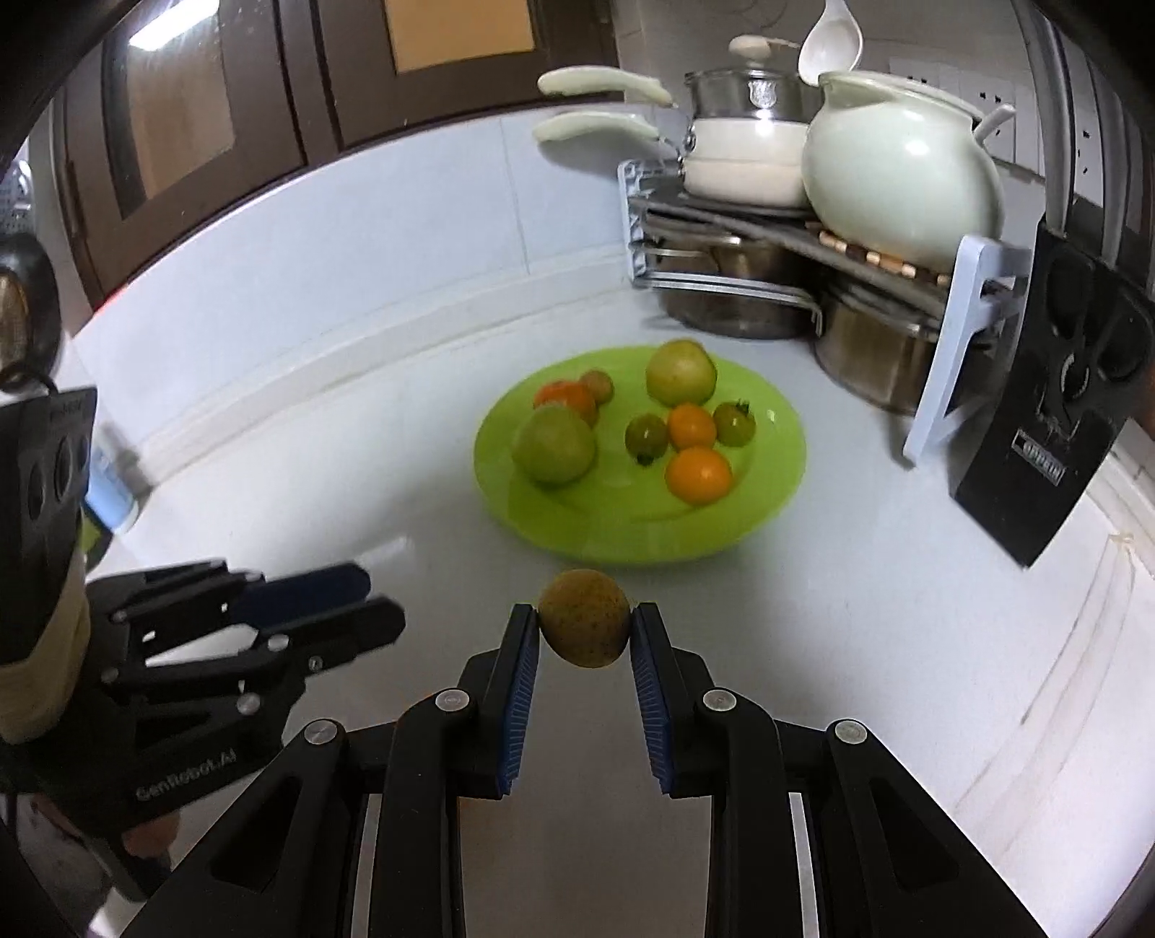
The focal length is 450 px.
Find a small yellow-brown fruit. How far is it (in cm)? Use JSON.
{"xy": [583, 610], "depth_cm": 11.2}
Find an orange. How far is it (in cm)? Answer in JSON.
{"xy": [699, 473], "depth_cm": 23.8}
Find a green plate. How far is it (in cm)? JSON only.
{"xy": [619, 512], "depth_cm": 25.6}
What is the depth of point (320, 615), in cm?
12.2
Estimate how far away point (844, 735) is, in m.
0.06
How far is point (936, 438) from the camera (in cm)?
23.2
